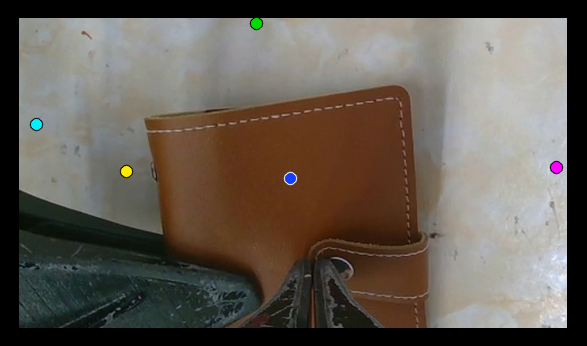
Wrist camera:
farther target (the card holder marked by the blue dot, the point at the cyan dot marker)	The point at the cyan dot marker
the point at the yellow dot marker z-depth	19.6 centimetres
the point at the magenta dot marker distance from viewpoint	14.0 centimetres
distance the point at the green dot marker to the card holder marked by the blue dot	5.9 centimetres
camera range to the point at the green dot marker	16.7 centimetres
